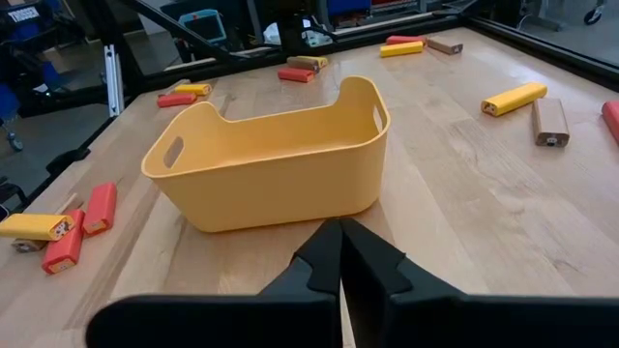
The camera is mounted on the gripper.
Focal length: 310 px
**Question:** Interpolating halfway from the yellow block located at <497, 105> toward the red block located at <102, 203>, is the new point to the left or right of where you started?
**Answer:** Left

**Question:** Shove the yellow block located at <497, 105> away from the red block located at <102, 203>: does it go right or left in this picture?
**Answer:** Right

